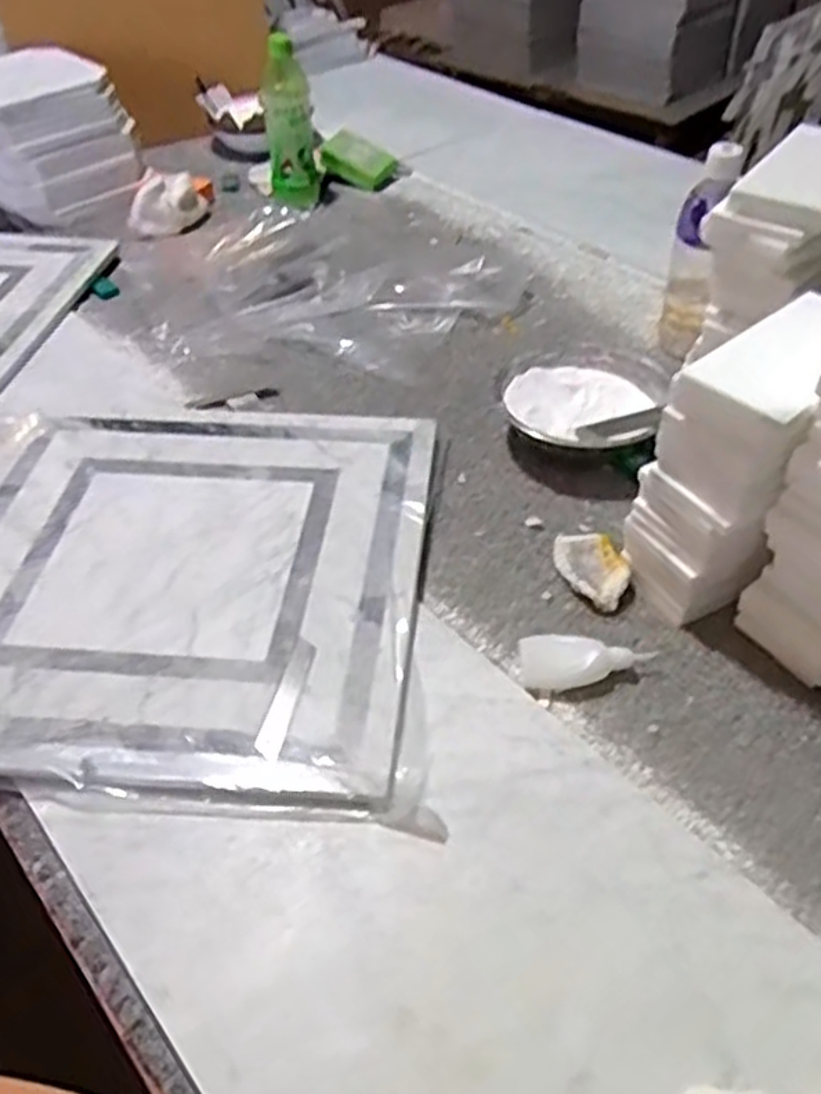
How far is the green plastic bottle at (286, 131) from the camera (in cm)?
116.8
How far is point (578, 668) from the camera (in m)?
0.63
